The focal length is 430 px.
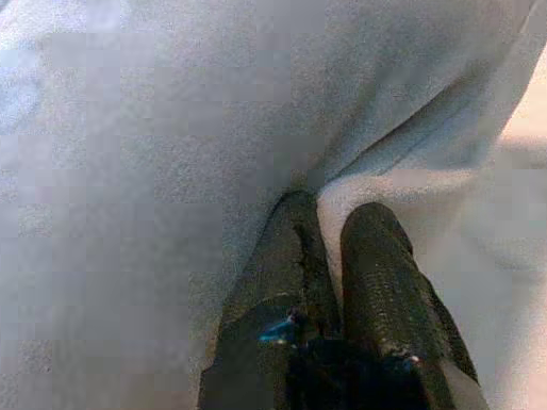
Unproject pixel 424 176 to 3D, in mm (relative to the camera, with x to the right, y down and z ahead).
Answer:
(39, -7, 110)

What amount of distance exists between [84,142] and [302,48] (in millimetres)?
47

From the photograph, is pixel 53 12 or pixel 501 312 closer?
pixel 53 12

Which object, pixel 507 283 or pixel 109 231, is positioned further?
pixel 507 283

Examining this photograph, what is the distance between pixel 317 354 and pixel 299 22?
0.065m

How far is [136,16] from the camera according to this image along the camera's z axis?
93 mm

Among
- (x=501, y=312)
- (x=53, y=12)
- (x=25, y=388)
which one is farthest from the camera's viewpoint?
(x=501, y=312)

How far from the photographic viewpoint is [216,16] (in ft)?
0.292

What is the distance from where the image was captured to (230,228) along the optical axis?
0.276ft

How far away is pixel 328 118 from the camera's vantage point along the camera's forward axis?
0.306 feet

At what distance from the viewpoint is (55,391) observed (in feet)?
0.244

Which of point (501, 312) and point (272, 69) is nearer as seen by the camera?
point (272, 69)

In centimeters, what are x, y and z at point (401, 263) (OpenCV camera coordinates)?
(2.2, 1.0, 7.3)

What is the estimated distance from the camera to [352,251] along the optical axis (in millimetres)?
77

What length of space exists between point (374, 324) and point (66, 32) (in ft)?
0.297

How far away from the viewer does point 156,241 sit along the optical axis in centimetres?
7.9

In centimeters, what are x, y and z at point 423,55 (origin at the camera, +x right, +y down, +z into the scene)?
(3.7, -3.6, 10.3)

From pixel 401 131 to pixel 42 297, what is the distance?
0.283ft

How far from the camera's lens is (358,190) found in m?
0.095

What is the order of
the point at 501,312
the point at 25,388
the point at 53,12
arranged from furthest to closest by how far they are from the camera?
the point at 501,312 > the point at 53,12 > the point at 25,388

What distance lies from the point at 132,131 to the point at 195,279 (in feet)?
0.099

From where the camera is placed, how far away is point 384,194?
98mm

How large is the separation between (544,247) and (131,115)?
1.029 ft
